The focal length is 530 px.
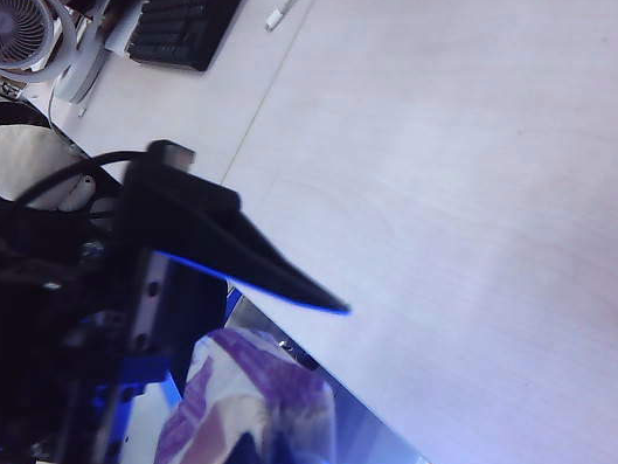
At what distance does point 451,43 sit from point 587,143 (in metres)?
0.143

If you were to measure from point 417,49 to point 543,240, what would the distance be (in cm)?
19.8

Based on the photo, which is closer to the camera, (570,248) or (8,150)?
(570,248)

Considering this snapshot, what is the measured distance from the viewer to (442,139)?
34.3cm

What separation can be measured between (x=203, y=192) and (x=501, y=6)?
0.839 ft

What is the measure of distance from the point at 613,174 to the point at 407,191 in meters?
0.127

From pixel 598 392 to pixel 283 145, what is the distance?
0.347 m

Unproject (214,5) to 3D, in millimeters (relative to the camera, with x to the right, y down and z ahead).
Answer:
(-126, -301, 715)

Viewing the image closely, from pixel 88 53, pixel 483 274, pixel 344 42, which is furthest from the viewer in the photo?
pixel 88 53

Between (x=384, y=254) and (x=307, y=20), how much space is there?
32.2 centimetres

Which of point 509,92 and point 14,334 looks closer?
point 14,334

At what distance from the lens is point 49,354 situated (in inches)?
7.81

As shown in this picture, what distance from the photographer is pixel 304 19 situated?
1.850 ft

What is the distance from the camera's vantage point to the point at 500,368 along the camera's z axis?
25.6 centimetres

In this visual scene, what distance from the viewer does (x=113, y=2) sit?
49.68 inches

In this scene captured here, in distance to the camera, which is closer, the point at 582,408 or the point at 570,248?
the point at 582,408

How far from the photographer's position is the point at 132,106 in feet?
3.153

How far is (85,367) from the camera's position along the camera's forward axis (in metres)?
0.194

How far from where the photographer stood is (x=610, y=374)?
219mm

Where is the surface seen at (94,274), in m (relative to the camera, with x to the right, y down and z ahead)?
(-0.081, 0.016, 0.203)

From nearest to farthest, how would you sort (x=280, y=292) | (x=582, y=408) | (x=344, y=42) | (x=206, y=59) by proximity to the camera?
(x=280, y=292) → (x=582, y=408) → (x=344, y=42) → (x=206, y=59)

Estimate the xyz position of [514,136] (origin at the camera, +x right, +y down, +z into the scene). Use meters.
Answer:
(0.117, -0.054, 0.301)

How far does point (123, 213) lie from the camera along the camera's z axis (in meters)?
0.185
